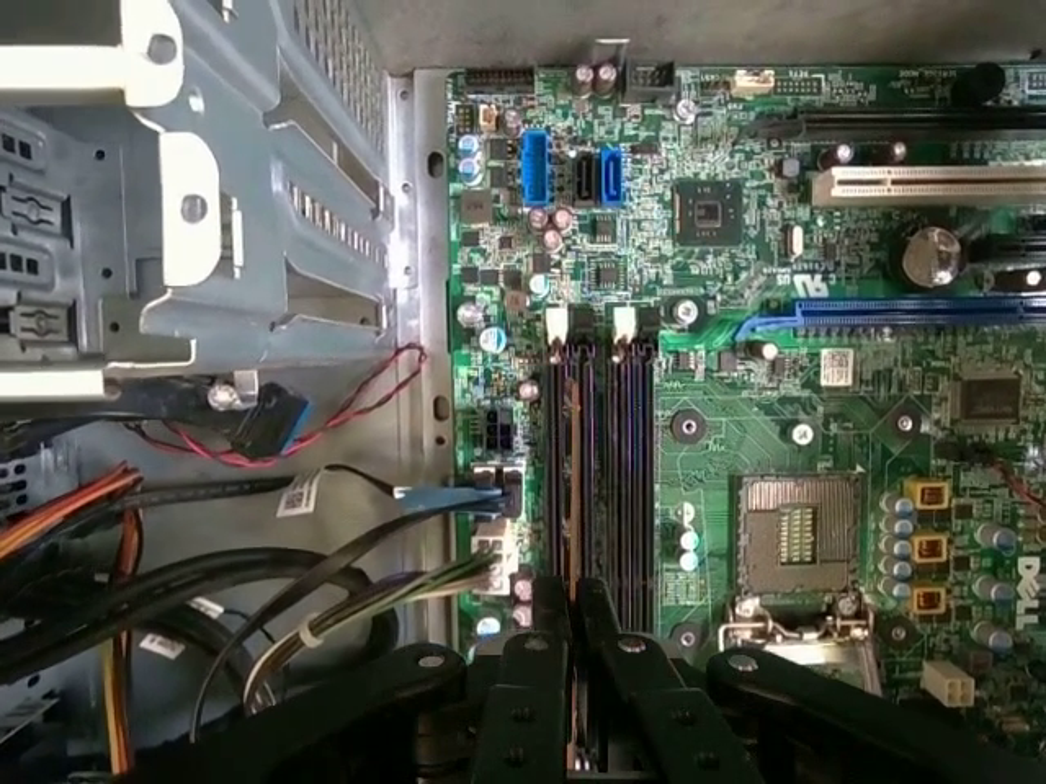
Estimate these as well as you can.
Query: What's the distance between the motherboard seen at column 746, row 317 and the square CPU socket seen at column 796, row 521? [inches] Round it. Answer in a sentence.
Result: A string stretched from the motherboard seen at column 746, row 317 to the square CPU socket seen at column 796, row 521 would measure 3 in.
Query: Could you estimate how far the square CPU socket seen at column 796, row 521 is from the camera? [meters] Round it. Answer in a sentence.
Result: Seen from the camera, the square CPU socket seen at column 796, row 521 lies at a depth of 0.22 m.
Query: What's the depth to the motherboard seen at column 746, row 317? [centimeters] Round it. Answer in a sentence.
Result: The z-distance from the camera to the motherboard seen at column 746, row 317 is 22 cm.
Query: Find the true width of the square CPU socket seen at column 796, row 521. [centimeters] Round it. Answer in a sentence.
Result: The estimated width of the square CPU socket seen at column 796, row 521 is 4 cm.
